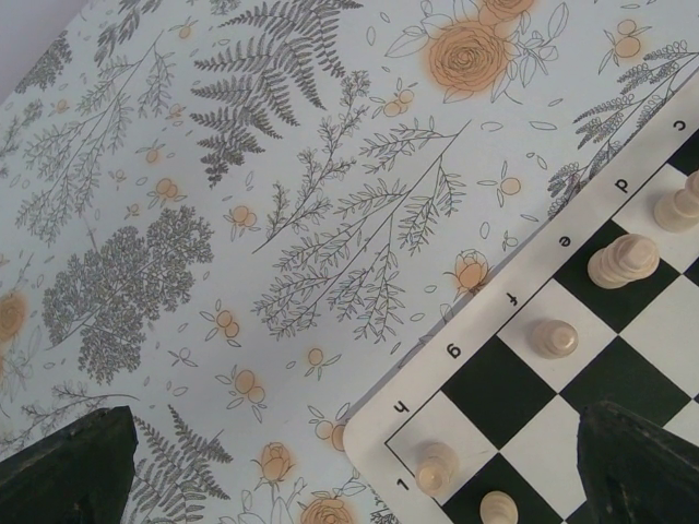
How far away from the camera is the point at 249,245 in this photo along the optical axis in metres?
0.270

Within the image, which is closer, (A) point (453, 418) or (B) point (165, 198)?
(A) point (453, 418)

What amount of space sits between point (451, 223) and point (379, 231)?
37mm

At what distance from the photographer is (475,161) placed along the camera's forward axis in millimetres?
243

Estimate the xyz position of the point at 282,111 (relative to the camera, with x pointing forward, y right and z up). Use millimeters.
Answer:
(281, -40, 89)

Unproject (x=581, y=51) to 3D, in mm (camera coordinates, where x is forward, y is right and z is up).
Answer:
(238, 117, 106)

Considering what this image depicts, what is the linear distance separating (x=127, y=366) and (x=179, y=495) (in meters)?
0.080

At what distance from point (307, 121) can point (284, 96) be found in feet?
0.079

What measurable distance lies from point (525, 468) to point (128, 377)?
22.1 centimetres

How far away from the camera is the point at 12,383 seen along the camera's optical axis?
0.986 ft

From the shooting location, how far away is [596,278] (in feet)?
0.687

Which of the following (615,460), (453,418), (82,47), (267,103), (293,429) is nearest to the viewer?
(615,460)

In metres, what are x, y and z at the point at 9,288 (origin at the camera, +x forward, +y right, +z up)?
(0.316, -0.232, -0.018)

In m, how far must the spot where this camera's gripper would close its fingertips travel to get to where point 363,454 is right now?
0.147

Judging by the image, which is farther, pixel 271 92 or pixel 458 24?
pixel 271 92

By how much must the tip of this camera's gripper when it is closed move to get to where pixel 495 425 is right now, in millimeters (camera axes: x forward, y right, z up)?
(121, 66, -41)

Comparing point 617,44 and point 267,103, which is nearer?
point 617,44

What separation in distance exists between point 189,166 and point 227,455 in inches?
6.75

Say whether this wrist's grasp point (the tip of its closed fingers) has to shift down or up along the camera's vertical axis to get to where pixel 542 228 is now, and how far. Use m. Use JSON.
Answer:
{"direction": "up", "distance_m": 0.050}

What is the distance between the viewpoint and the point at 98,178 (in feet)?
1.022

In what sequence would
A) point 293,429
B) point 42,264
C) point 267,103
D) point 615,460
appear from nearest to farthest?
point 615,460 → point 293,429 → point 267,103 → point 42,264

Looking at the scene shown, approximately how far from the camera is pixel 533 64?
243 millimetres

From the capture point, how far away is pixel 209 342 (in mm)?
267

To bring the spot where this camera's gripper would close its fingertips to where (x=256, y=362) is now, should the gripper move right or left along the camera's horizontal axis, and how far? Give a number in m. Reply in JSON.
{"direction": "left", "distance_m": 0.052}

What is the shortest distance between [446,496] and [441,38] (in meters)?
0.236

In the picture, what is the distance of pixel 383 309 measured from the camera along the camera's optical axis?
242 millimetres

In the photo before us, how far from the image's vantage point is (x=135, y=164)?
1.000 feet
